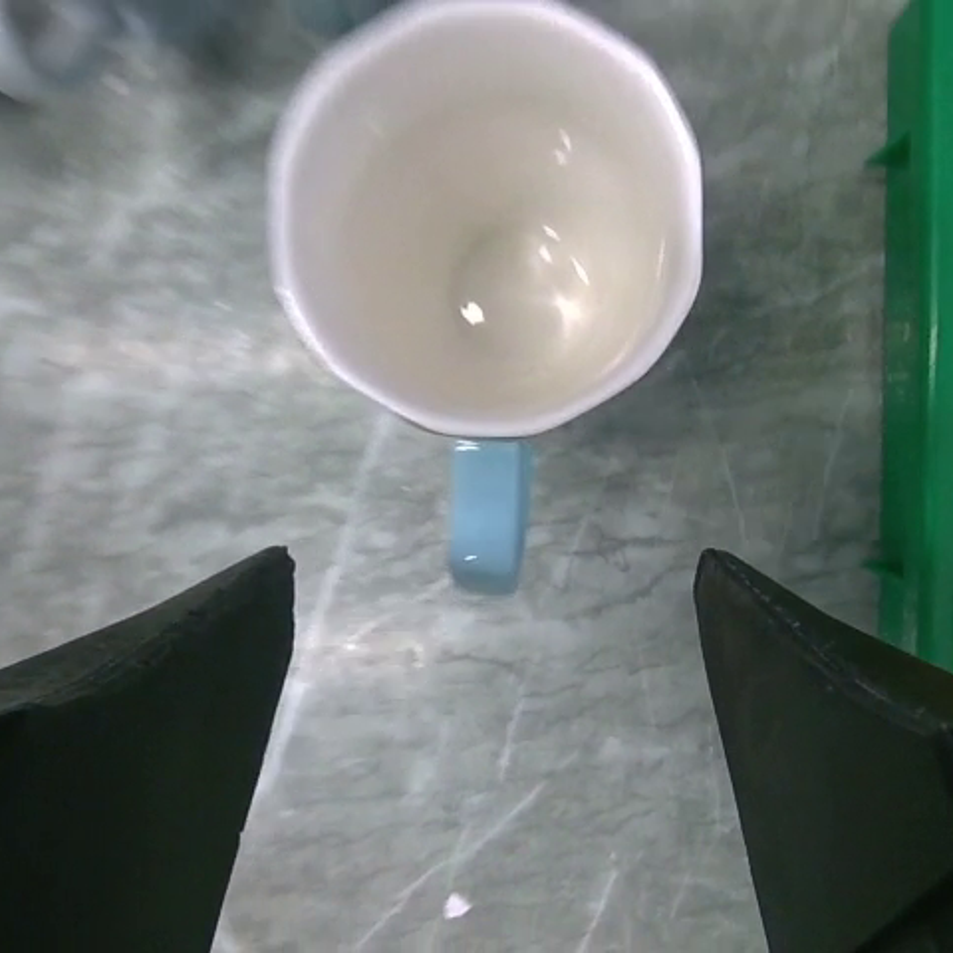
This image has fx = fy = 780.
Q: Is the mug at <487, 217> still farther away than 30 cm along the line the tool tip is pointing? Reply YES or NO.
A: NO.
Q: how much to nudge the hand left or right for the mug at <487, 217>
A: Left by 0.6 cm.
